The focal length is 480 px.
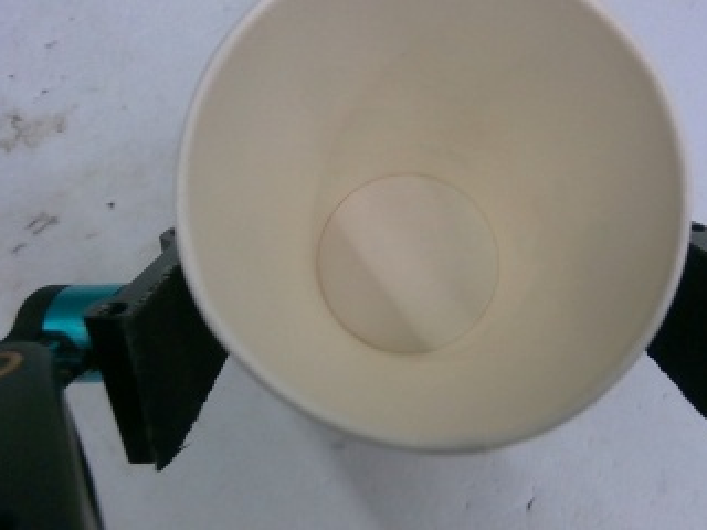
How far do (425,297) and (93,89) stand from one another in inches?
4.82

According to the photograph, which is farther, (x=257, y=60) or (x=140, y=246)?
(x=140, y=246)

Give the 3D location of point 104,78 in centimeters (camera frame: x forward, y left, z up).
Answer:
(15.8, 7.8, 5.9)

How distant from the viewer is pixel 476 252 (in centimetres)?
13.8

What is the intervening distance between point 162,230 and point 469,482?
4.55 inches

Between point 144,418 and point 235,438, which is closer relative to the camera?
point 144,418

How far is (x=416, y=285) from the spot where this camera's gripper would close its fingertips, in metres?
0.023

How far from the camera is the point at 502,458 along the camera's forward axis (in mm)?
133

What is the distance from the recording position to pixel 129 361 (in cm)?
6.9

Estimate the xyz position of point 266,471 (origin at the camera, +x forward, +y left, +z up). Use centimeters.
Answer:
(13.6, 2.4, -5.8)

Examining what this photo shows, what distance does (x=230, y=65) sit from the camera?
67 millimetres

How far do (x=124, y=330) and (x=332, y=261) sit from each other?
0.238 ft

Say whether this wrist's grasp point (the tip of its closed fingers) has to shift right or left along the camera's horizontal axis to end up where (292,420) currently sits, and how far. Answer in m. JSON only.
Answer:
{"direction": "left", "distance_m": 0.035}

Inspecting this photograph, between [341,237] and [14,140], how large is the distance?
4.20 inches

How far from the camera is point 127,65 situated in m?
0.158

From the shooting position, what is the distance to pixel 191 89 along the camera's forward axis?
0.511 feet

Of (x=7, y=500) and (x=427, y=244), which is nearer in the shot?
(x=7, y=500)

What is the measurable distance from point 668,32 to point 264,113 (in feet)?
0.497

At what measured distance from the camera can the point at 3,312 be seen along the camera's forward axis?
0.147 m

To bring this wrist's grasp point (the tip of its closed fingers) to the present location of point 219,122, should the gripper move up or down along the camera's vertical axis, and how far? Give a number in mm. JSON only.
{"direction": "up", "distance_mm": 26}

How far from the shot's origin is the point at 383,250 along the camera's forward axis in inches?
5.41

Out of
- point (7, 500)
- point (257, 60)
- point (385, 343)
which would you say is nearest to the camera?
point (7, 500)

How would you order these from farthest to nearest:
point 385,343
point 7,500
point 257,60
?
point 385,343
point 257,60
point 7,500

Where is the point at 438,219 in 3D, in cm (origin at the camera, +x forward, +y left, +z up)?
(14.2, -2.6, 1.3)

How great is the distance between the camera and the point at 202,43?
158 mm

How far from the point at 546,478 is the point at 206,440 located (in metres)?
0.097

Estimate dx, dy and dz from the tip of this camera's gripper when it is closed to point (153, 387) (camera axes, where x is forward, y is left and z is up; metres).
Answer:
(-0.039, 0.047, -0.011)
